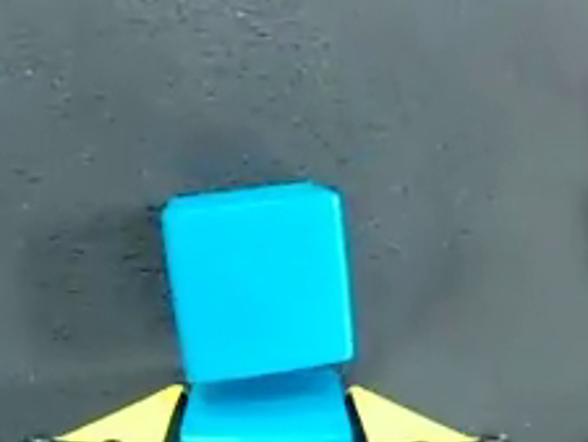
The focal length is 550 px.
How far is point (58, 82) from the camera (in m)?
0.11
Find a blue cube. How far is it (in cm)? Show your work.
Location: (254, 255)
Edges: (175, 291), (346, 272)
Apparent size = sqrt((346 - 175)**2 + (291 - 272)**2) = 172 px
True size ~ 2.9 cm
Distance = focal length * true size / apparent size = 550 * 2.9 / 172 = 9.3 cm
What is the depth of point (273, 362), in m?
0.09
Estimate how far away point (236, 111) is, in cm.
11.7
